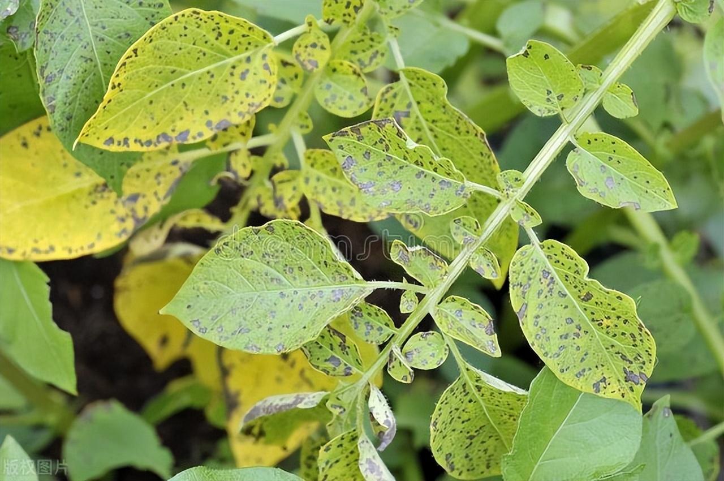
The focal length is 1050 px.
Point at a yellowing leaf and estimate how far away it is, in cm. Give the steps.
Pixel: (185, 82)
Opposite edges: (77, 139), (271, 39)
Apparent size = √((271 - 77)² + (139 - 39)²) = 218 px
Real size ≈ 6.5 cm
Depth = focal length · real size / apparent size = 1050 · 6.5 / 218 = 31.3 cm
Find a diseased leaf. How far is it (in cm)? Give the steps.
Pixel: (267, 288)
Opposite edges: (162, 310), (358, 274)
Apparent size = √((358 - 162)² + (310 - 274)²) = 199 px
Real size ≈ 5.7 cm
Depth = focal length · real size / apparent size = 1050 · 5.7 / 199 = 30.1 cm
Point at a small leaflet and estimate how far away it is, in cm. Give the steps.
Pixel: (617, 174)
Opposite edges: (571, 150), (675, 207)
Apparent size = √((675 - 571)² + (207 - 150)²) = 119 px
Real size ≈ 3.4 cm
Depth = focal length · real size / apparent size = 1050 · 3.4 / 119 = 30.0 cm
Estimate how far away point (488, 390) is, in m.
0.307
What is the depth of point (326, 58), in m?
0.327
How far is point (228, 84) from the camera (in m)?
0.321
